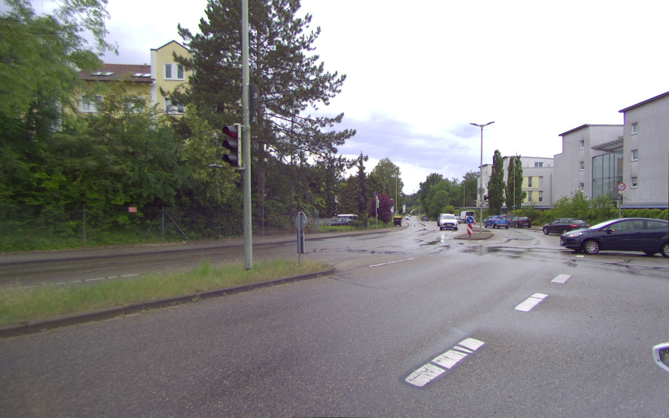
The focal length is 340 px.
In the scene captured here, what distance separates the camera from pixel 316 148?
20.5 metres

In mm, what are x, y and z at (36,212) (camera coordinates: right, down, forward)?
(-11830, 36, 13522)

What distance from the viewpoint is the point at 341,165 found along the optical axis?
20871mm

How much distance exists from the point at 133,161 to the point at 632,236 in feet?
71.3

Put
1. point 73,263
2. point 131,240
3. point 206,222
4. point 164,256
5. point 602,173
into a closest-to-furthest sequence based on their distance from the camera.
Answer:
point 73,263
point 164,256
point 131,240
point 206,222
point 602,173

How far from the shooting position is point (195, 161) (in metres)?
17.1

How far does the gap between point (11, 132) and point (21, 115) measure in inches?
408

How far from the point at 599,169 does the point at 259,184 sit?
42.9m

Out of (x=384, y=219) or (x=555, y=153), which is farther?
(x=555, y=153)

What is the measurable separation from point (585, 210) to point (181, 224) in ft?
121

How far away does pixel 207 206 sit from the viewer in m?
17.0

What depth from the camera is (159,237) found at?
630 inches

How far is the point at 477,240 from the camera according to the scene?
19959mm

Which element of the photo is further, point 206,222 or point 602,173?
point 602,173

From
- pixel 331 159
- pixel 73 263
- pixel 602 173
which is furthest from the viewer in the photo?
pixel 602 173

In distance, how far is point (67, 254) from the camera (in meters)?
12.8

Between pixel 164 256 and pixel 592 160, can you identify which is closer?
pixel 164 256

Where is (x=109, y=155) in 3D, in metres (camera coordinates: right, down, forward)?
(-9.48, -2.25, 14.32)

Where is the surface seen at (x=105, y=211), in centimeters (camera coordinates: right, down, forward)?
(-981, 2, 1450)

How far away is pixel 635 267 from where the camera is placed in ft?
32.2

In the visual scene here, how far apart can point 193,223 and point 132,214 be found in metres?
3.14

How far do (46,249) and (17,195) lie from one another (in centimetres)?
248

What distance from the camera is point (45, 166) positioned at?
13008 mm
